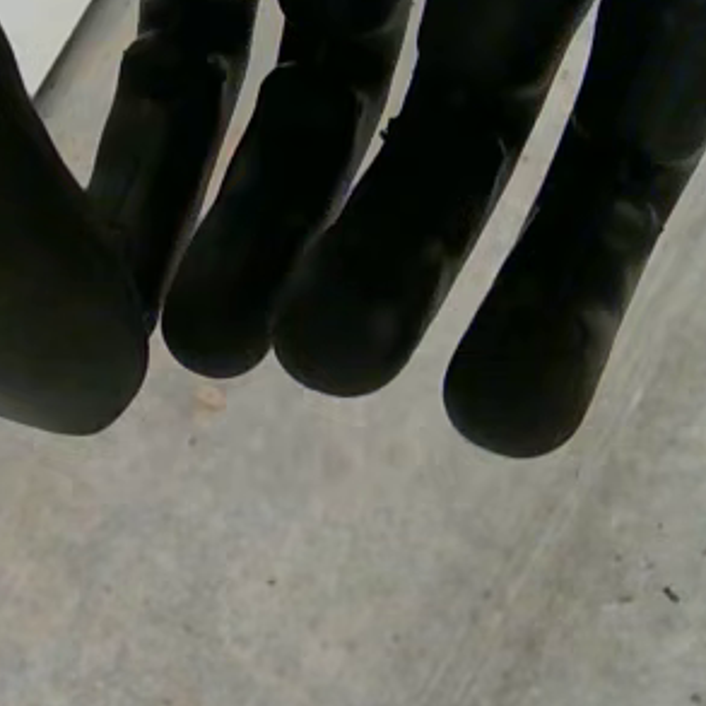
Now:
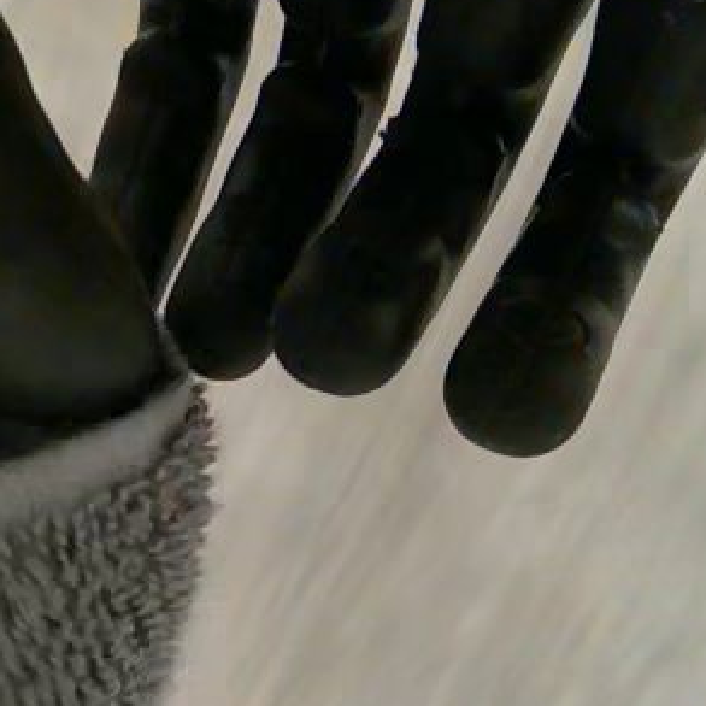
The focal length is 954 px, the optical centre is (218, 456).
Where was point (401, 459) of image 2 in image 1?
[492, 685]
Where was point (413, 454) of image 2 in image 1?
[507, 681]
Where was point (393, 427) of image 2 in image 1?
[486, 648]
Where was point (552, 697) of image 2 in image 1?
out of view
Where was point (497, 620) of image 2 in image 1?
out of view
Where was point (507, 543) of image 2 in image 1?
out of view
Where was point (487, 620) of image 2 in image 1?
out of view
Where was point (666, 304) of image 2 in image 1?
out of view
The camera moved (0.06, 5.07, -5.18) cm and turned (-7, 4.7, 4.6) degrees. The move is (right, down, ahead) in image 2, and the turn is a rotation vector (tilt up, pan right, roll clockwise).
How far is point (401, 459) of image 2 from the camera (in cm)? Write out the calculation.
In image 1: (492, 685)
Lens distortion: small
With the camera's turn undone = (492, 685) rotated by (7, -4.7, -4.6) degrees = (417, 543)
Parallax in y = 543 - 459 = 84 px
Pixels from centre = 543 - 456 = 87 px
Depth = (focal length × move down - pixels from centre × move ahead) / parallax = (954 × 5.07 - 87 × (-5.18)) / 84 = (4836.78 - (-450.66)) / 84 = 5287.44 / 84 = 62.9 cm
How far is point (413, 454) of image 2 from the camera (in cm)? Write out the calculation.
In image 1: (507, 681)
Lens distortion: small
With the camera's turn undone = (507, 681) rotated by (7, -4.7, -4.6) degrees = (430, 538)
Parallax in y = 538 - 454 = 84 px
Pixels from centre = 538 - 456 = 82 px
Depth = (focal length × move down - pixels from centre × move ahead) / parallax = (954 × 5.07 - 82 × (-5.18)) / 84 = (4836.78 - (-424.76)) / 84 = 5261.54 / 84 = 62.6 cm
